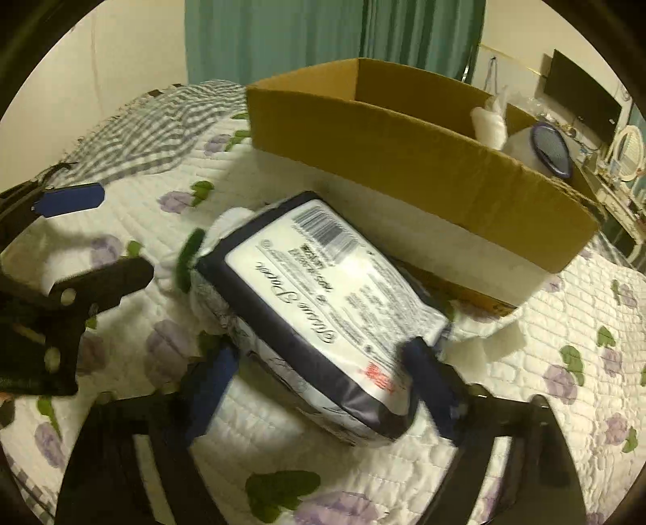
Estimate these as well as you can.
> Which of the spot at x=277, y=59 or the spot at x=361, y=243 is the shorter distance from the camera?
the spot at x=361, y=243
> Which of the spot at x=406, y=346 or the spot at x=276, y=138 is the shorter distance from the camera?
the spot at x=406, y=346
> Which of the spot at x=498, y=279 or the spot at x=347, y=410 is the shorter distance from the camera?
the spot at x=347, y=410
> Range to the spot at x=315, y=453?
approximately 0.101 meters
